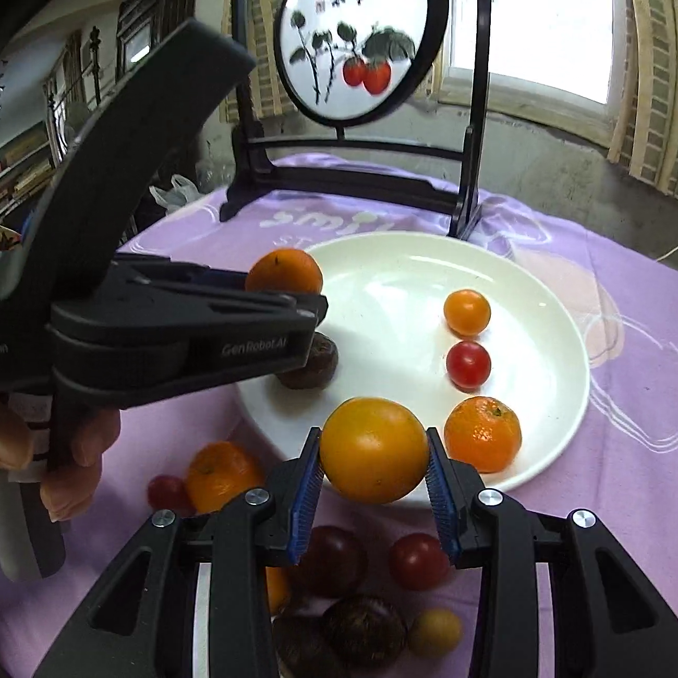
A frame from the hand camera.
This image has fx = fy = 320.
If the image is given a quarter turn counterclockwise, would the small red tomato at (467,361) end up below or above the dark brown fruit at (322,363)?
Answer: above
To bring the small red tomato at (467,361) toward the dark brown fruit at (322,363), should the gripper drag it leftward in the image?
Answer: yes
